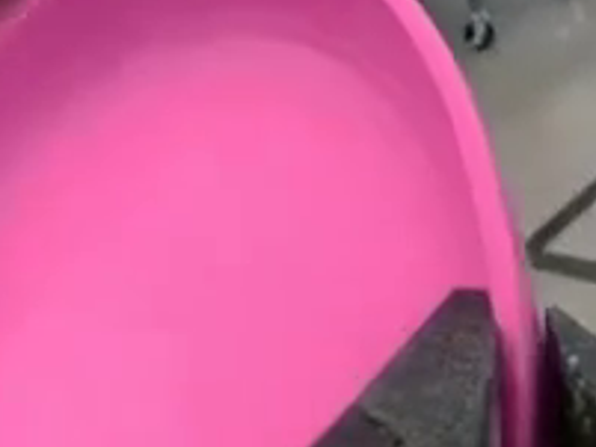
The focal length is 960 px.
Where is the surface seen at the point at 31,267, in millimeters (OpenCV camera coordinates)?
(-50, 8, 191)

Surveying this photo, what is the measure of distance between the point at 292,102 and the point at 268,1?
0.018m

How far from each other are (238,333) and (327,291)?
2.1cm

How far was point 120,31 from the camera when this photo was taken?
0.616ft

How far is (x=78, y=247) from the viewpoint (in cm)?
18.8

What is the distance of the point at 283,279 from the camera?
0.160 metres

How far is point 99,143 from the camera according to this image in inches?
7.50

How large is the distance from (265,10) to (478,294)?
8.2 cm

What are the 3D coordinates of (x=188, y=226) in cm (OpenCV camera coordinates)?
(-1.9, 0.0, 17.6)

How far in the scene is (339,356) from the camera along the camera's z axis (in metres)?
0.148

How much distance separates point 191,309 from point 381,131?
49 millimetres

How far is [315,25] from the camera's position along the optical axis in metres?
0.158

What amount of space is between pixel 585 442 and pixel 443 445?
0.019 metres

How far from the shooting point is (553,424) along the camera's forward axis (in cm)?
9.4

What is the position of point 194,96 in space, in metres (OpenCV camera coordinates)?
(-0.019, -0.024, 0.179)

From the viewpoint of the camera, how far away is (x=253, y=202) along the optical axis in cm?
16.7

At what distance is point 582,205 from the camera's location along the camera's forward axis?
2238 mm

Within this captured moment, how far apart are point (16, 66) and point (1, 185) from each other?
24 mm
